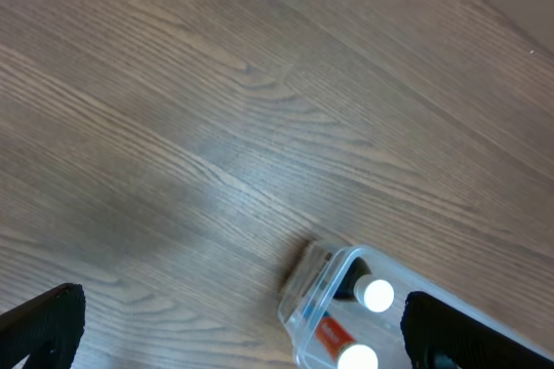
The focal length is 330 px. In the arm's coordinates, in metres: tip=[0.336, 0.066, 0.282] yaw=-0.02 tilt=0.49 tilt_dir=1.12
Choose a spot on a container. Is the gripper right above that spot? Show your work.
Container: at (308, 303)
Spot straight below the gripper: (185, 212)
Offset right in the picture ≈ 0.120 m
Offset up in the picture ≈ -0.090 m
Picture right, in the arm's axes = (cos(yaw), sin(yaw)) = (cos(-0.02), sin(-0.02)) = (1.000, -0.020)
Picture up, in the arm's axes = (-sin(yaw), cos(yaw)) = (0.020, 1.000)
Move = offset right * picture right + offset up * picture up = 0.120 * (1.000, -0.020) + (-0.090) * (0.020, 1.000) = (0.118, -0.092) m
Goal = tip + move = (0.336, 0.066) + (0.118, -0.092) = (0.454, -0.026) m
Distance to move = sqrt(0.118^2 + (-0.092)^2) = 0.150 m
Lined up (within 0.02 m)? 0.150 >= 0.02, so no
